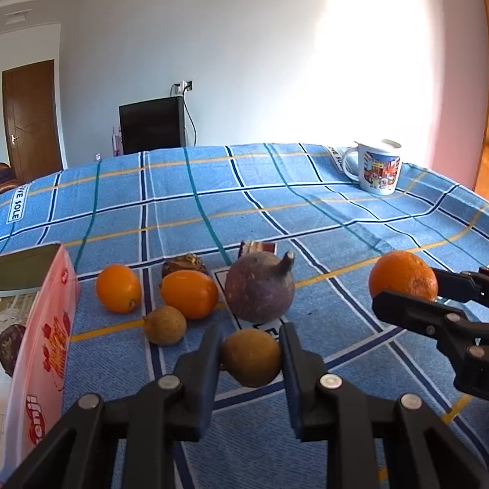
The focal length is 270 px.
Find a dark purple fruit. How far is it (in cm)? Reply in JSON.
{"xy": [258, 289], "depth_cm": 16.6}
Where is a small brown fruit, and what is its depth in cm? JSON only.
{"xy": [251, 356], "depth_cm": 10.1}
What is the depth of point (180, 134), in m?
1.483
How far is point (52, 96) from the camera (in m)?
2.637
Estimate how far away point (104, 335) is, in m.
0.170
